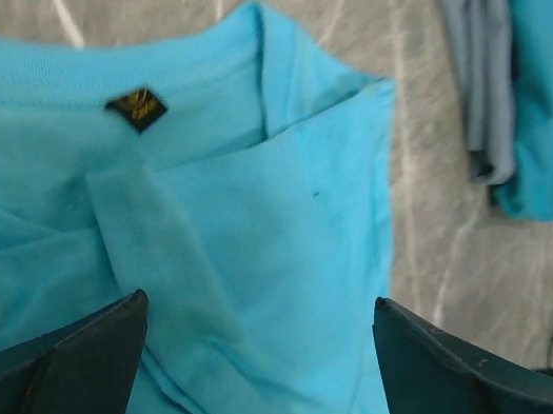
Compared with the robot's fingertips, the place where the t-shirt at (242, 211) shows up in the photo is higher.
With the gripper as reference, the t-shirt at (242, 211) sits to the left.
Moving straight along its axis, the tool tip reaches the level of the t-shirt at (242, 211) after 2.3 in.
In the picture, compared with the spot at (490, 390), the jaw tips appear higher.
